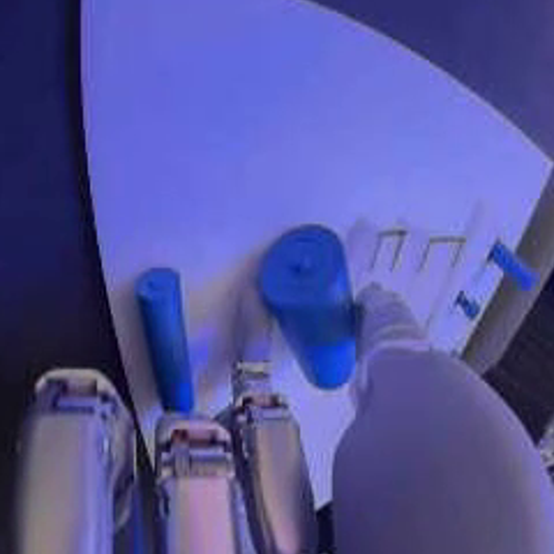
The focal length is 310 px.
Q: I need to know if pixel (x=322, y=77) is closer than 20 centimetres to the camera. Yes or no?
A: yes
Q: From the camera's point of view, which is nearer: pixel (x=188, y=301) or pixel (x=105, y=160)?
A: pixel (x=105, y=160)
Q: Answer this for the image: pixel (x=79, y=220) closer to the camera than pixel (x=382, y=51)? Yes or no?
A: yes
